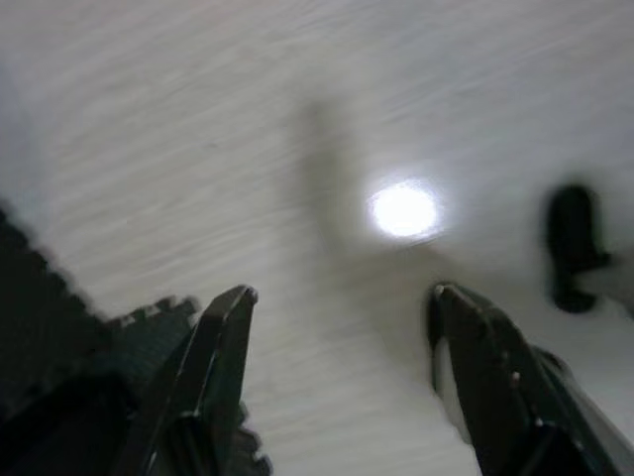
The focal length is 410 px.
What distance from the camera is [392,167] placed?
21.87 inches

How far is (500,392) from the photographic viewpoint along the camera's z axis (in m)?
0.075

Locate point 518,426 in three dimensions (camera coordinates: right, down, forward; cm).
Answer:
(3.4, 3.3, 6.9)

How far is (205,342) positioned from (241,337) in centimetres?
1.9

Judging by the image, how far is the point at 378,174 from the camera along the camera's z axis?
0.558 m

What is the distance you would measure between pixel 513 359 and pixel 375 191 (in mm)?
497

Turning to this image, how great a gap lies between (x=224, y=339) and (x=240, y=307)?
16 millimetres

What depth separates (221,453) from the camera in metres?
0.077

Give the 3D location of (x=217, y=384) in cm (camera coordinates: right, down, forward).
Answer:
(-1.9, 2.7, 7.5)

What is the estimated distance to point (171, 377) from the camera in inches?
2.91

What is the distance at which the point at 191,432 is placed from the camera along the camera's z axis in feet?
0.219

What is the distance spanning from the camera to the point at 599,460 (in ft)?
0.204

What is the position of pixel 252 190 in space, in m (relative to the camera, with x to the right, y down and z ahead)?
(-0.097, -0.065, 0.574)

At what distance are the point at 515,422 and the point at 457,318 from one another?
0.033 m

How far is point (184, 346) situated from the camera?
80 millimetres

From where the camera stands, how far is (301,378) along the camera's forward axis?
629 mm
